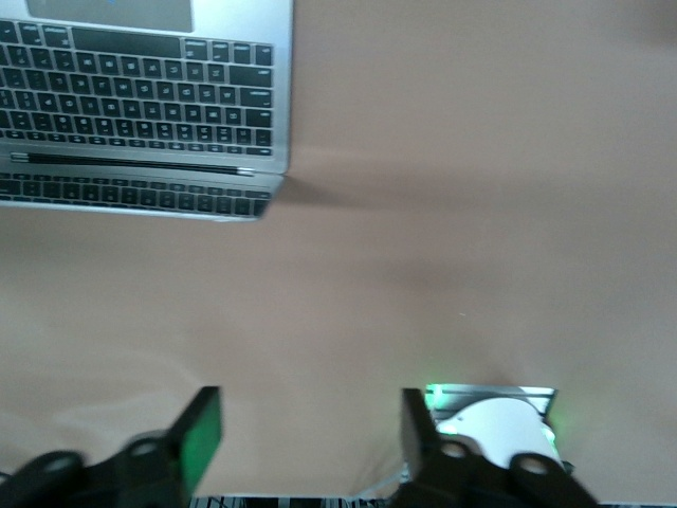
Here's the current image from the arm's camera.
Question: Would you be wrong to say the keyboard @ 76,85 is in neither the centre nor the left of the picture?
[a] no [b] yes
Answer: [b]

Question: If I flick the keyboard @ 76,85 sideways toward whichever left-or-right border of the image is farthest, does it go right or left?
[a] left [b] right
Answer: [b]

